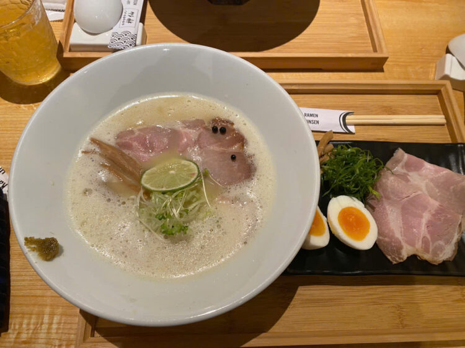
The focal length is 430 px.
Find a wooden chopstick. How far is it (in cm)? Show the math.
Pixel: (395, 119)
Opposite edges: (346, 119), (445, 119)
Size in pixels = 445 - 346 = 99 px
Physical size ≈ 9.1 cm
Depth = focal length × physical size / size in pixels = 430 × 9.1 / 99 = 39.5 cm
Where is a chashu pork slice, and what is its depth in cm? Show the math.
Pixel: (194, 147)
Opposite edges: (118, 134), (250, 158)
Size in pixels = √((250 - 118)² + (158 - 134)²) = 134 px
Physical size ≈ 10.7 cm
Depth = focal length × physical size / size in pixels = 430 × 10.7 / 134 = 34.3 cm
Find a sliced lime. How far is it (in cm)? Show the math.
Pixel: (170, 176)
Opposite edges: (141, 182), (198, 169)
Size in pixels = √((198 - 141)² + (182 - 169)²) = 58 px
Physical size ≈ 4.4 cm
Depth = focal length × physical size / size in pixels = 430 × 4.4 / 58 = 32.6 cm
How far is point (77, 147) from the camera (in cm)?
32.9
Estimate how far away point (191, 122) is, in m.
0.351
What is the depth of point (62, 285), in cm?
25.4
